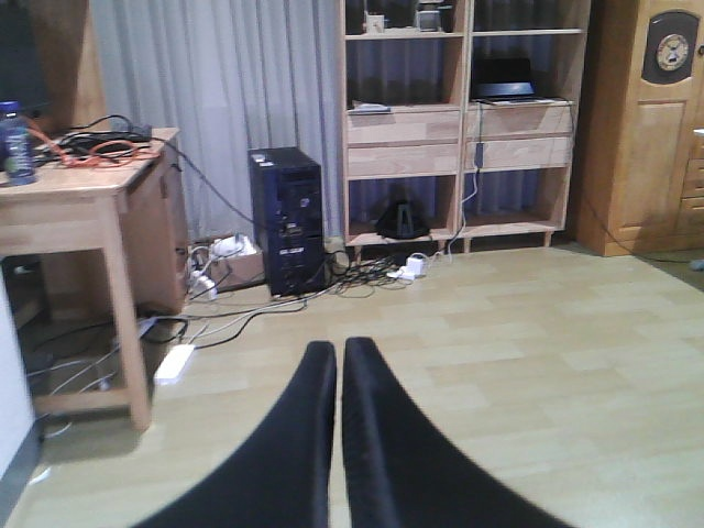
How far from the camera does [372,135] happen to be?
2.613 metres

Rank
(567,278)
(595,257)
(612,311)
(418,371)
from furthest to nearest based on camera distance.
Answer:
1. (595,257)
2. (567,278)
3. (612,311)
4. (418,371)

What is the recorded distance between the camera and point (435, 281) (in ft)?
8.379

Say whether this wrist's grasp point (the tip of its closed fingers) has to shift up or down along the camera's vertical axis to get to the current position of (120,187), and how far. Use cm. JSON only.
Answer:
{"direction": "up", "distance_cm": 16.5}

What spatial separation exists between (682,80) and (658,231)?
0.740 m

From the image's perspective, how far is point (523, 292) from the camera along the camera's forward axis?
7.946ft

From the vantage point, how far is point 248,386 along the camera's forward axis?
69.88 inches

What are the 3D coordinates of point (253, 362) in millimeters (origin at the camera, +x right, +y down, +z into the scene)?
(-304, 427, 1917)

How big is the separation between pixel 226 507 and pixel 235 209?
296.5 cm

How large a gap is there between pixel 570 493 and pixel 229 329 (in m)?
1.307

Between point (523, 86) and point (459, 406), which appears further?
point (523, 86)

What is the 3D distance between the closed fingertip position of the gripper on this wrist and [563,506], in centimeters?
141.3

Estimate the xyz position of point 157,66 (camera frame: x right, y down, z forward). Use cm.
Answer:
(-90.0, -86.1, 271.2)

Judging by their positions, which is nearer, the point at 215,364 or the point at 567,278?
the point at 215,364

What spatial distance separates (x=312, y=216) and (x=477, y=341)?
33.34 inches

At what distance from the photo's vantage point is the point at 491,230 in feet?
9.476

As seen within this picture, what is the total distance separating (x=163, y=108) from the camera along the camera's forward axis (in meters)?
2.773

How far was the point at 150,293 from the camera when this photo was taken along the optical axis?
2249 millimetres

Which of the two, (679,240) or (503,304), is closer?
(503,304)

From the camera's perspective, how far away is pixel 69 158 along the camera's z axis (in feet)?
5.249

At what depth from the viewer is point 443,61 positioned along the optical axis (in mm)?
2816

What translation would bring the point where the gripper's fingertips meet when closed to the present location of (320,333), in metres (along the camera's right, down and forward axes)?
(-0.075, 0.330, 1.982)

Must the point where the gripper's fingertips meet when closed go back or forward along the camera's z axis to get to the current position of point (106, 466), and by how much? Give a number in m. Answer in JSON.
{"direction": "forward", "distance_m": 1.327}

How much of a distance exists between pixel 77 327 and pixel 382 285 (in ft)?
4.230

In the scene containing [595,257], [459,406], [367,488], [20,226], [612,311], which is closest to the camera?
[367,488]

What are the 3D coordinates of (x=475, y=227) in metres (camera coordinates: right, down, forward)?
(0.725, -0.072, 2.924)

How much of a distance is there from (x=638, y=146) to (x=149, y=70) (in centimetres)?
239.5
